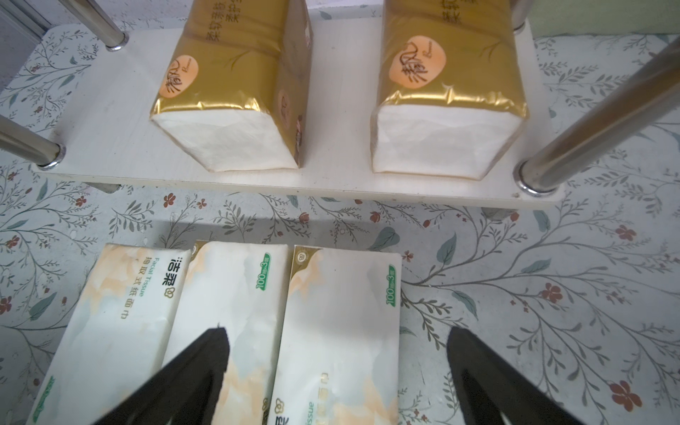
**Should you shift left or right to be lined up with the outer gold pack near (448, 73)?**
Right.

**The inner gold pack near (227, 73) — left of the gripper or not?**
Yes.

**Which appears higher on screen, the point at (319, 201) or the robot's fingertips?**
The point at (319, 201).

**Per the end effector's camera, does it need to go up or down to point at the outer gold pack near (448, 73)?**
Up.

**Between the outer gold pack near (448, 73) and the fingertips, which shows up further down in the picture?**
The fingertips.

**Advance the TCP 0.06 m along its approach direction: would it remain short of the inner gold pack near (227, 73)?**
Yes.

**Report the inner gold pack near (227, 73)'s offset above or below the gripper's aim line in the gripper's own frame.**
0.092 m up.

